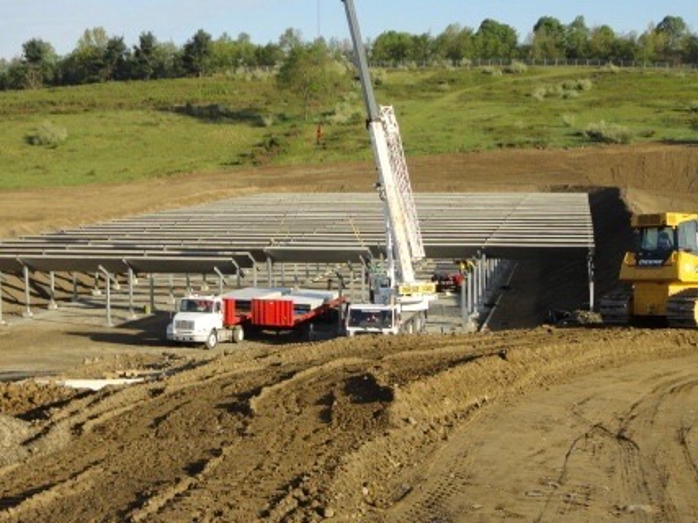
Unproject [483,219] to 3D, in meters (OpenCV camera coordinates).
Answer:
(5.42, -1.68, 54.36)

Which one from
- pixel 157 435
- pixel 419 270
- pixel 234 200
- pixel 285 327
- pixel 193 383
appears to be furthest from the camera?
pixel 234 200

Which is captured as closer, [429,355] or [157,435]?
[157,435]

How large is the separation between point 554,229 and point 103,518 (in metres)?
35.2

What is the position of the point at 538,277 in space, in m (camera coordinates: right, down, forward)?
(7.60, 0.62, 53.88)

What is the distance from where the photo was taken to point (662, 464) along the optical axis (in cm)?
1792

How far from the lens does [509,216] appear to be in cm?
5548

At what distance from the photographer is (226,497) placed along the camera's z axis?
1553 centimetres

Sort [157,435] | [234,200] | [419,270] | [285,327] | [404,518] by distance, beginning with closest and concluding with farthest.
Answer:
[404,518], [157,435], [285,327], [419,270], [234,200]

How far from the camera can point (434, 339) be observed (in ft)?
103

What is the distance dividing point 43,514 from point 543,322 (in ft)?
86.7

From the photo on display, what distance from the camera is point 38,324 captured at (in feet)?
140

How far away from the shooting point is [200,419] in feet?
67.9

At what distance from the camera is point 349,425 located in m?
19.8

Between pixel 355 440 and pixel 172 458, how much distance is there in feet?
8.31

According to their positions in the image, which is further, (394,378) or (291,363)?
(291,363)

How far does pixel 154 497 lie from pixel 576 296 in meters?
30.9

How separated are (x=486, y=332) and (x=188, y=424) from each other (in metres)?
15.0

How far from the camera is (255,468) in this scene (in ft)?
56.5

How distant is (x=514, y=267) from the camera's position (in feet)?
193

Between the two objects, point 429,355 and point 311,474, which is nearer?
point 311,474

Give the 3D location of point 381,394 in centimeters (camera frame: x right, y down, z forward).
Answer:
(52, 213, 2148)

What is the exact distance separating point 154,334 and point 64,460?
22.2m
